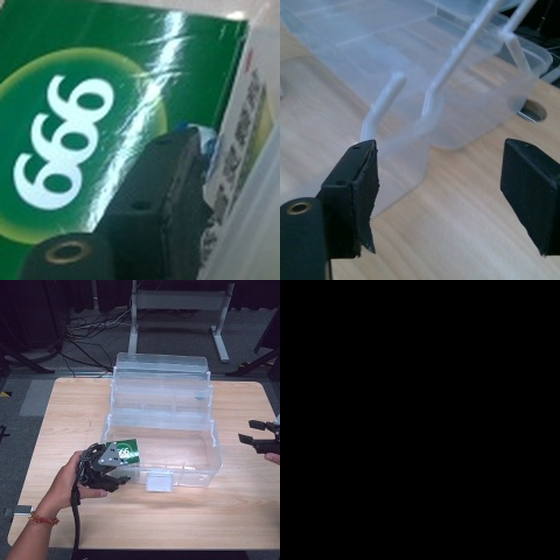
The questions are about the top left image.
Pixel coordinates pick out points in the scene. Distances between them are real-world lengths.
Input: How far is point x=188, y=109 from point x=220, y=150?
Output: 13 millimetres
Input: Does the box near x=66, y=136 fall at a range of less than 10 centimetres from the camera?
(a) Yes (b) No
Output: b
